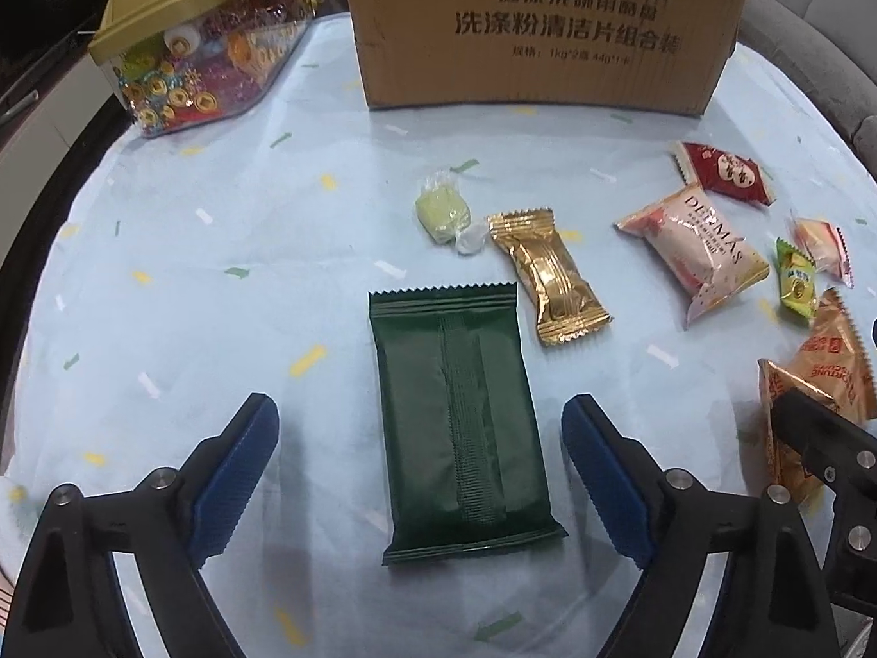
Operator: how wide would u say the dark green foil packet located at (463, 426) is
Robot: 4.8 cm
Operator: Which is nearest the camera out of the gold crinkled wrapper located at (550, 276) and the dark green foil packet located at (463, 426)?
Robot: the dark green foil packet
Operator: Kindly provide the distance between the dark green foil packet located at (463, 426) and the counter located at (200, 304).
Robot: 12.2 cm
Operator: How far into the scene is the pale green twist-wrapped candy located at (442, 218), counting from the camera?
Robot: 15.7 cm
